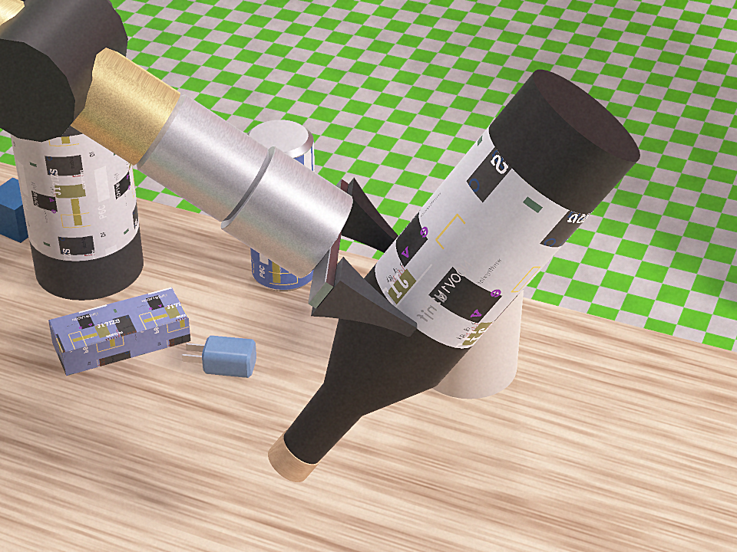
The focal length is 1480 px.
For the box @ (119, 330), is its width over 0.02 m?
yes
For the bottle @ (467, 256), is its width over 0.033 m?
yes
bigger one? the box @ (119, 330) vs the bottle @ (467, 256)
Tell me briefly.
The bottle, at its longest.
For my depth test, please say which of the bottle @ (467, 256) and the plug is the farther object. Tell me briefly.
The plug is farther.
